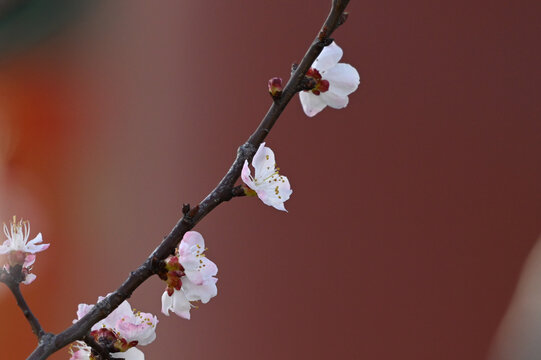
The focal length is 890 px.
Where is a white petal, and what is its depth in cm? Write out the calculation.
Pixel: (191, 250)
Endpoints: (187, 270), (194, 231)
Span in the image = √((194 - 187)² + (270 - 231)²) = 40 px
Physical span ≈ 1.2 cm
Distance from the camera = focal length × physical span / span in the image = 890 × 1.2 / 40 = 26.7 cm
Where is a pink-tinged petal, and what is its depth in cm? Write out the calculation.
Pixel: (275, 192)
Endpoints: (264, 203), (287, 178)
Span in the image = √((287 - 264)² + (203 - 178)²) = 34 px
Physical span ≈ 1.1 cm
Distance from the camera = focal length × physical span / span in the image = 890 × 1.1 / 34 = 28.8 cm
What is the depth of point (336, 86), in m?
0.29
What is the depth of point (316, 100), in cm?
29.6
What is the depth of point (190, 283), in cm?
26.9
